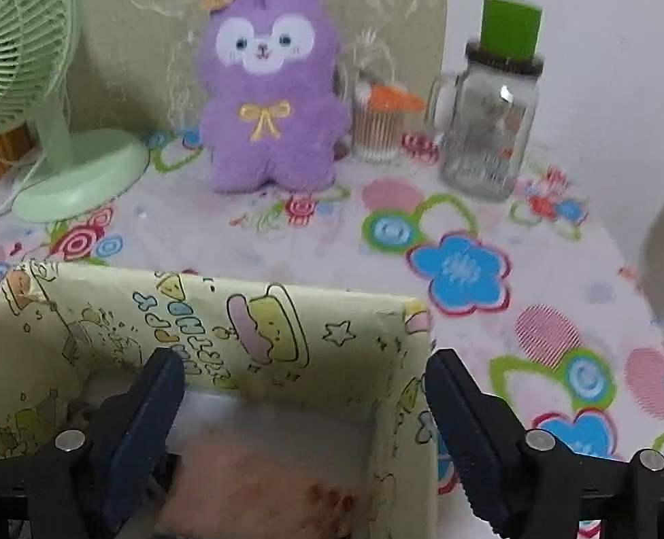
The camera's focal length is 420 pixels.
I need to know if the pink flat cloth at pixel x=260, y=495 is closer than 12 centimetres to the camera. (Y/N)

N

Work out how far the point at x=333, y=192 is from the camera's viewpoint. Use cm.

38.9 centimetres

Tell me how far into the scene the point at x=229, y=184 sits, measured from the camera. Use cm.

37.6 centimetres

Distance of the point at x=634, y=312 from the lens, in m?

0.286 metres

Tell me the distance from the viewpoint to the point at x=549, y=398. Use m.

0.236 metres

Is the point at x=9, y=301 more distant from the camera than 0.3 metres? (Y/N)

N

